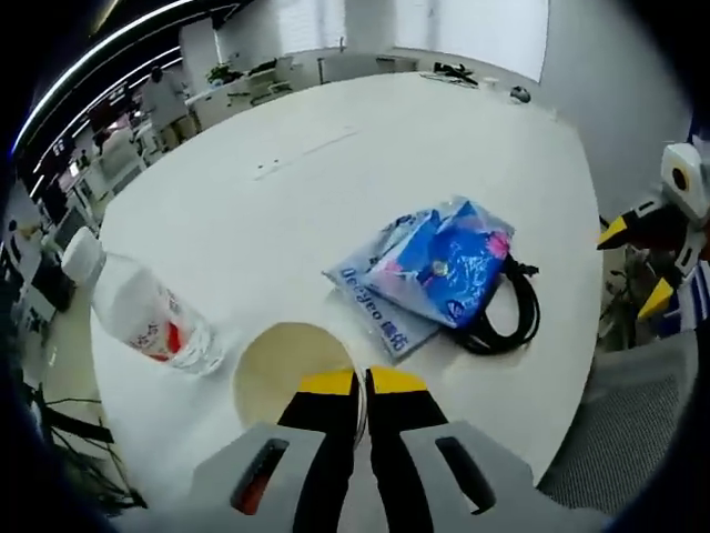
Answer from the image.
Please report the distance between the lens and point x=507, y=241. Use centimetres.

roughly 22.0 cm

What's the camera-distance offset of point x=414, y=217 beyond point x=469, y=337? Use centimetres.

roughly 9.5 cm

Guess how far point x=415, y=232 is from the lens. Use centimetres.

roughly 25.6 cm

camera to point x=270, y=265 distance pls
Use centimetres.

roughly 26.5 cm

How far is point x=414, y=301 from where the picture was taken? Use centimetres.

roughly 18.6 cm

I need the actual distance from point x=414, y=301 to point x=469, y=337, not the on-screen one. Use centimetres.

roughly 6.7 cm

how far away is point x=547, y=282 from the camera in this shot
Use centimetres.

roughly 23.7 cm

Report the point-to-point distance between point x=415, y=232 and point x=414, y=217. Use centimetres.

roughly 4.0 cm

